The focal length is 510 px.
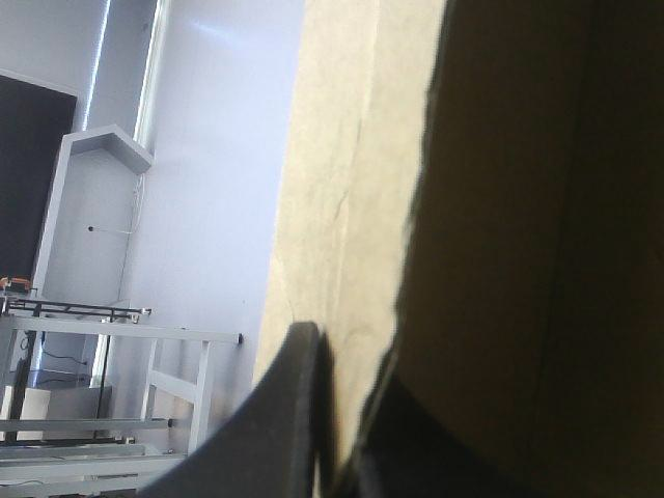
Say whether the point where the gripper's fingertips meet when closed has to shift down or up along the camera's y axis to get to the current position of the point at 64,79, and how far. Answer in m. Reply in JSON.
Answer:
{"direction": "up", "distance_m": 0.872}

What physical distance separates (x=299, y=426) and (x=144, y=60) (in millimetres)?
3568

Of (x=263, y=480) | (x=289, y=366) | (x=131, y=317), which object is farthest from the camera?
(x=131, y=317)

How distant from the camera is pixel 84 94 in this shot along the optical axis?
3.066 m

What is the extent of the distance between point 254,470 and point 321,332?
0.040m

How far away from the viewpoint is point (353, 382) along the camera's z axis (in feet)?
0.268

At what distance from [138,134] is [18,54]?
0.744 meters

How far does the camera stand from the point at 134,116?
3.208 metres

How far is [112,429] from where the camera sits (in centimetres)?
214.2

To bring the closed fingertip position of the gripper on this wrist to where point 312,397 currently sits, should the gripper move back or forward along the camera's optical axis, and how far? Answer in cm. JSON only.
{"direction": "back", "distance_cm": 3.5}

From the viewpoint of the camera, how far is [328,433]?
8.5 centimetres

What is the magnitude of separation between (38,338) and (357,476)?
313.7cm

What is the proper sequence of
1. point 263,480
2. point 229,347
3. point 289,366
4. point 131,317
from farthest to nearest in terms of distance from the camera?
point 131,317
point 229,347
point 289,366
point 263,480

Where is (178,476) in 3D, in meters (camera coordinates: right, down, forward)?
(-0.018, 0.031, 0.063)

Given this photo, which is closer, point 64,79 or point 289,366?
point 289,366

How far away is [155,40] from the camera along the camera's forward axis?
330.9cm

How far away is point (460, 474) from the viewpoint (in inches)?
2.45

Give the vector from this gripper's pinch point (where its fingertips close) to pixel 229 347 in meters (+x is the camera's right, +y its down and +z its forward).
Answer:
(-0.334, 0.389, 1.626)

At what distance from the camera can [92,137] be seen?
2.866m

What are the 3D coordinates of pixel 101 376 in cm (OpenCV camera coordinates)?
(-124.8, 84.3, 285.4)

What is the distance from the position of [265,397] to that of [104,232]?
3.138 metres

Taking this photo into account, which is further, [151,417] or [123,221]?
[123,221]

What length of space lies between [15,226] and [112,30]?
52.19 inches

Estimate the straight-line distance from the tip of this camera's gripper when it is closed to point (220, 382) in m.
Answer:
1.755

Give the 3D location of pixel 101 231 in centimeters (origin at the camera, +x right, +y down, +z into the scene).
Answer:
(-129.2, 4.8, 294.7)

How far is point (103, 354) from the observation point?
288.3 cm

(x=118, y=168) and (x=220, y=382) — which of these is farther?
(x=118, y=168)
